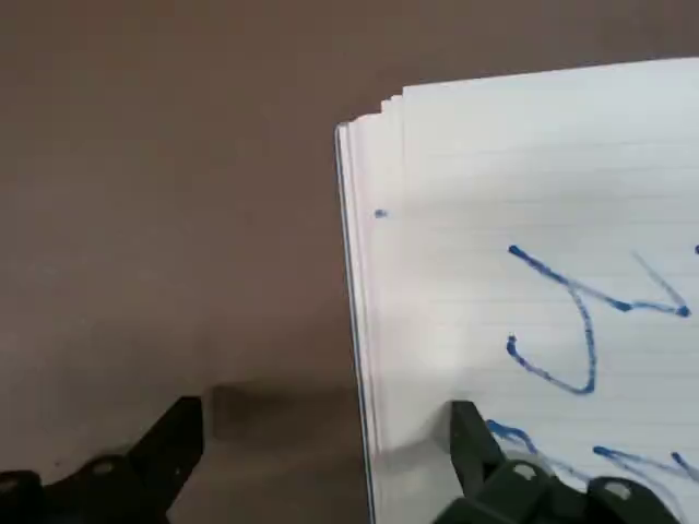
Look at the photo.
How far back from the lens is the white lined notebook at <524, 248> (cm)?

14

